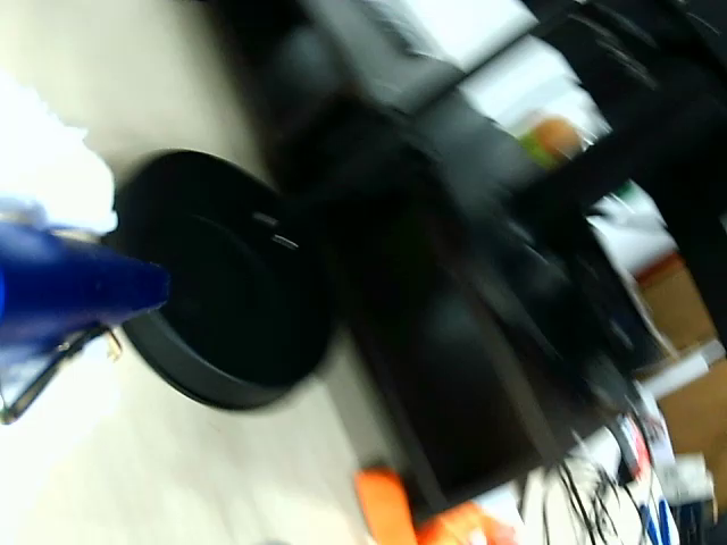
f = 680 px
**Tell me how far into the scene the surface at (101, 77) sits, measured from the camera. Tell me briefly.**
The surface at (101, 77) is at a depth of 39.5 cm.

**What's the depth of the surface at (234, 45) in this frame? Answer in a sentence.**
From the lens, the surface at (234, 45) is about 48.7 cm away.

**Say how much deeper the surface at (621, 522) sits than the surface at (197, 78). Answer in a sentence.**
From the viewpoint, the surface at (621, 522) is farther than the surface at (197, 78) by approximately 13.9 cm.

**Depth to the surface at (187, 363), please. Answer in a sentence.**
In this image, the depth of the surface at (187, 363) is roughly 31.6 cm.

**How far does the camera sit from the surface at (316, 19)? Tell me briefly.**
The surface at (316, 19) is at a depth of 40.8 cm.

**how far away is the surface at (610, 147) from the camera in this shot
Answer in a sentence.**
From where the picture was taken, the surface at (610, 147) is about 42.8 cm away.

